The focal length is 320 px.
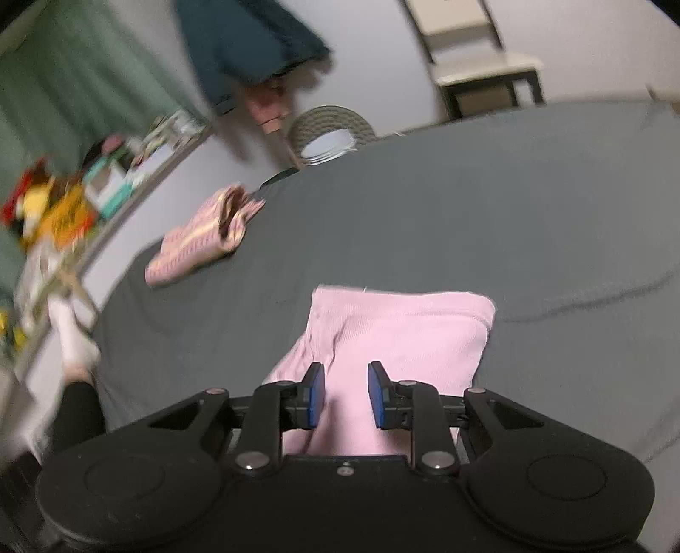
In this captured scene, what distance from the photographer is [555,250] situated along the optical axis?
23.9 centimetres

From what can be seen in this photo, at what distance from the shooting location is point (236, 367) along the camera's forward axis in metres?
0.33

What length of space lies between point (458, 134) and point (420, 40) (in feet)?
3.37

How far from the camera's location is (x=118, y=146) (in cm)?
113.9

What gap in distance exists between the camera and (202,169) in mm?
1191

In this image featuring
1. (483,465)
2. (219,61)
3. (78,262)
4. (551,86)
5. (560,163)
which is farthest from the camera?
(551,86)

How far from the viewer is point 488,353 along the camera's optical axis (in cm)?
21.6

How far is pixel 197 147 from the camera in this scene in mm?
1169

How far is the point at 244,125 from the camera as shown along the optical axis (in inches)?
56.70

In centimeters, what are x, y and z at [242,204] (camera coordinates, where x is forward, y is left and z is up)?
(56.4, 20.0, 17.5)

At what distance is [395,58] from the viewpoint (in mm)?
1176

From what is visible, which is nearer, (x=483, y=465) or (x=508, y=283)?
(x=483, y=465)

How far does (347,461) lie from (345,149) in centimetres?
138.4

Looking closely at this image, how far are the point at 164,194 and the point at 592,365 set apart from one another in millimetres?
1275

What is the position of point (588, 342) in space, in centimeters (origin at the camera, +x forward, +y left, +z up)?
(18.0, -17.7, -3.3)

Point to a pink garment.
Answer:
(408,332)

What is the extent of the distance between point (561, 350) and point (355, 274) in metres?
0.22

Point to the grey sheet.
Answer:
[466, 204]

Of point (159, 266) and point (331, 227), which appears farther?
point (159, 266)
